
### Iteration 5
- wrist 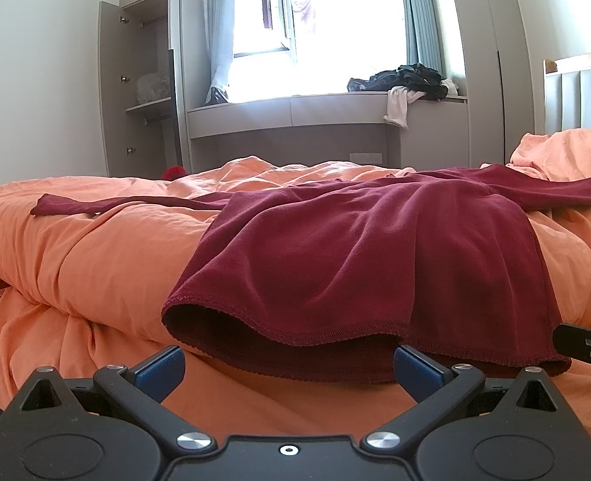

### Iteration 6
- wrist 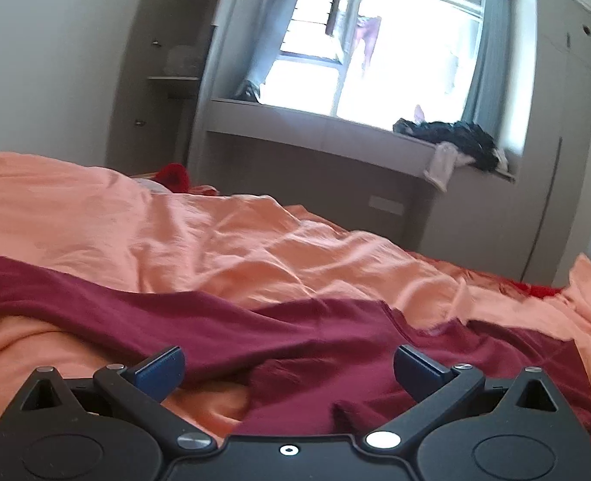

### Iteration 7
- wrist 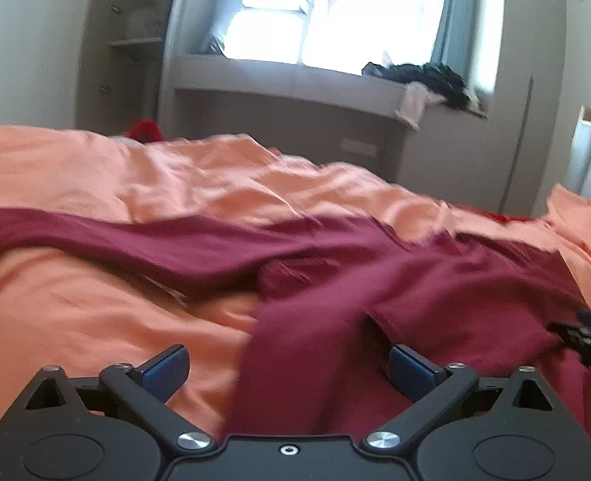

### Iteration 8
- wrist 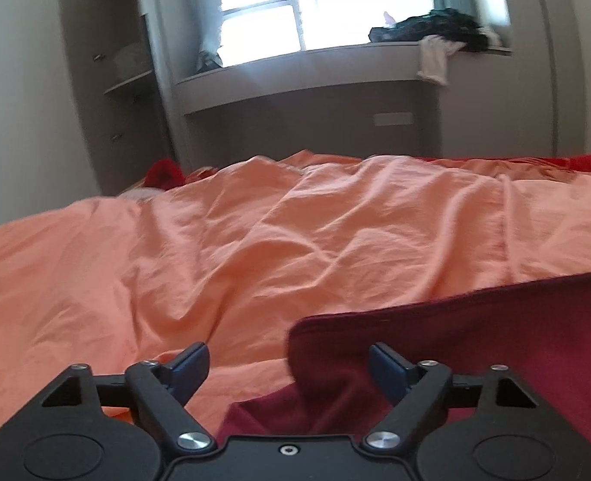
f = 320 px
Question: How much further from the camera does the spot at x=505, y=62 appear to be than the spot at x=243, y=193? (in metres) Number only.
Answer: 0.66

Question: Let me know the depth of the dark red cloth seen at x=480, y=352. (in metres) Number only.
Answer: 0.17

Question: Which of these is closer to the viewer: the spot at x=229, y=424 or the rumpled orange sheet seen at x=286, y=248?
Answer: spot at x=229, y=424

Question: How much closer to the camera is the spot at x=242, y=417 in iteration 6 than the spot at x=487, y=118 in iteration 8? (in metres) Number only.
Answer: 1.17

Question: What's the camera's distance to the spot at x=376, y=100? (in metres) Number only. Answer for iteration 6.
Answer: 2.27

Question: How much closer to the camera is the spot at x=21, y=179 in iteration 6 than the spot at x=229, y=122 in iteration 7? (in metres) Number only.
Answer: 1.73

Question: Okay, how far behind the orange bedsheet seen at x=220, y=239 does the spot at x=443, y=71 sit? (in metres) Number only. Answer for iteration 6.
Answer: 1.53

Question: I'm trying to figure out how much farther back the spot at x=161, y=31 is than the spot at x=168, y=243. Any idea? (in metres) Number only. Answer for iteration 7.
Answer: 1.34

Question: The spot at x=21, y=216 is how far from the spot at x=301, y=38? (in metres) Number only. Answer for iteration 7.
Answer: 2.39

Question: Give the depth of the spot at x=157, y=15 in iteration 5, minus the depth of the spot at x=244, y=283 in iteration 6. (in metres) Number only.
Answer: 1.57

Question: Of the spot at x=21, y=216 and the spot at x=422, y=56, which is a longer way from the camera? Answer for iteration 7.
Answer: spot at x=422, y=56

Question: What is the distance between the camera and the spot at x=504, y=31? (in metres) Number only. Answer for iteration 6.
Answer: 1.64

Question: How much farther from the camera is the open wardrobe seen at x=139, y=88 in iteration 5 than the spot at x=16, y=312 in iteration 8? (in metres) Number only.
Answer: 1.77

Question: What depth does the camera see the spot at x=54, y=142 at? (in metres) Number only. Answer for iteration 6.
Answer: 1.27

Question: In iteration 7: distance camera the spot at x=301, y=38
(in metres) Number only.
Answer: 2.07

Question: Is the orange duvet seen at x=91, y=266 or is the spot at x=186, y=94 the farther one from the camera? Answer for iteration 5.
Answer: spot at x=186, y=94

